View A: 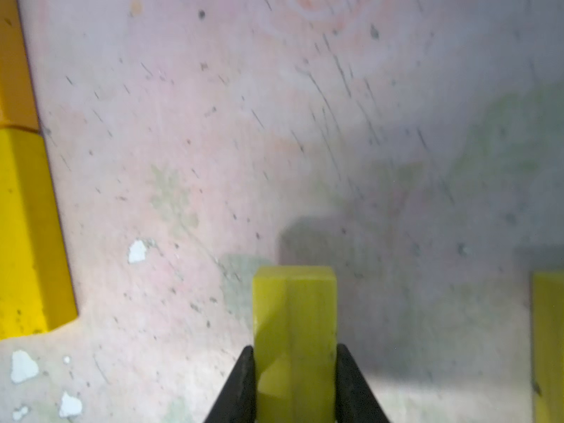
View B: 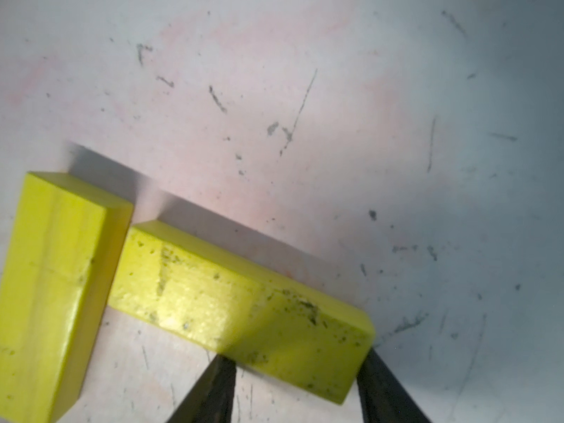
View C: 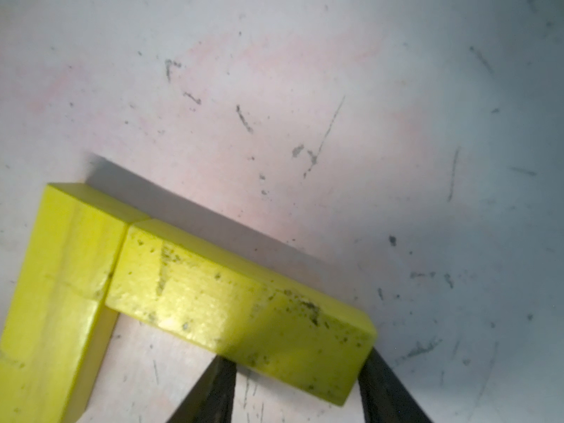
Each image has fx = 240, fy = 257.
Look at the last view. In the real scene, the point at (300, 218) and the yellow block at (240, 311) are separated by 3.8 centimetres, point to point.
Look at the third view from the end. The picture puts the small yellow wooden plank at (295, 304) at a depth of 7.9 centimetres.
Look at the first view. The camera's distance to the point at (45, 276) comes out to 11.7 centimetres.
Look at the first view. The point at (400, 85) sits 9.6 centimetres from the camera.
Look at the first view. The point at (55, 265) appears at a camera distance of 12.2 centimetres.
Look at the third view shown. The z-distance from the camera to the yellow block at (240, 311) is 8.2 centimetres.
